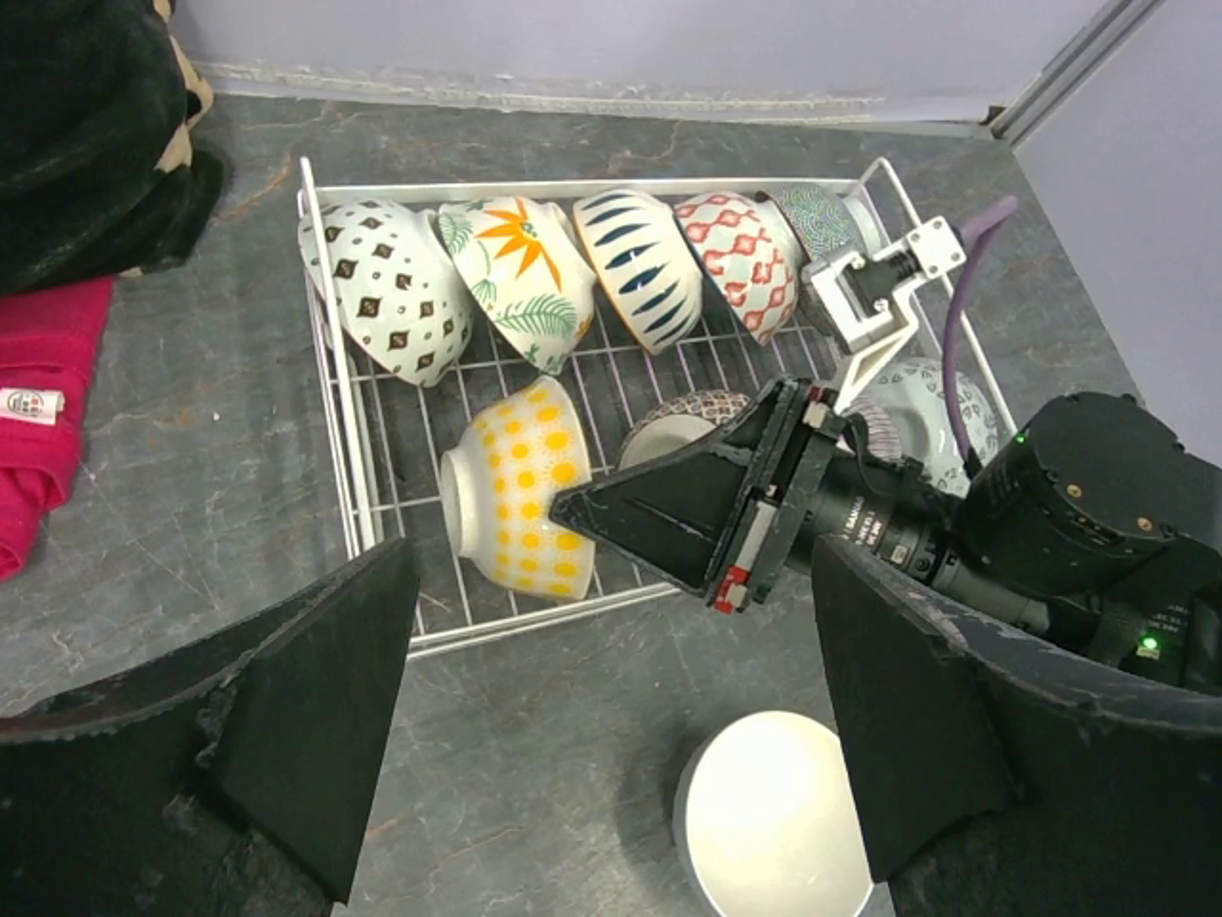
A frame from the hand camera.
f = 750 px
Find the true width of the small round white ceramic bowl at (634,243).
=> 0.058 m
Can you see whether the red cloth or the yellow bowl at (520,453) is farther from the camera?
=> the red cloth
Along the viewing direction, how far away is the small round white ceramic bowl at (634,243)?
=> 0.440 m
